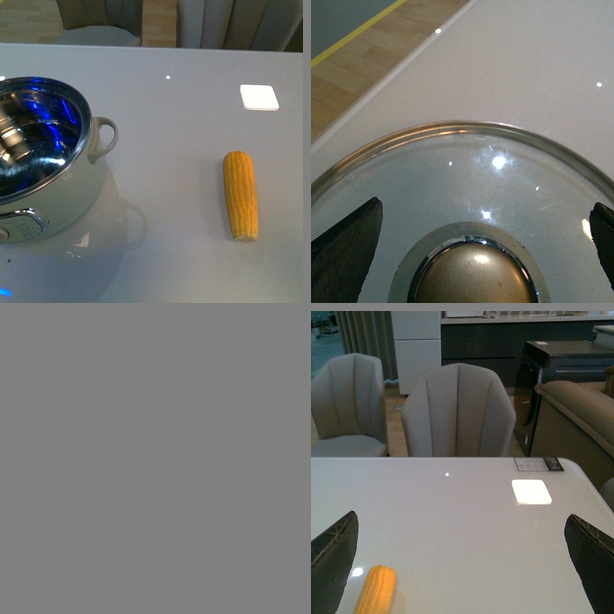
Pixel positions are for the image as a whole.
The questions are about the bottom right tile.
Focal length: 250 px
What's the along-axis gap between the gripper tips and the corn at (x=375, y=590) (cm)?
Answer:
Roughly 15.6 cm
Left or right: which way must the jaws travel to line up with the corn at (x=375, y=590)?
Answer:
Left
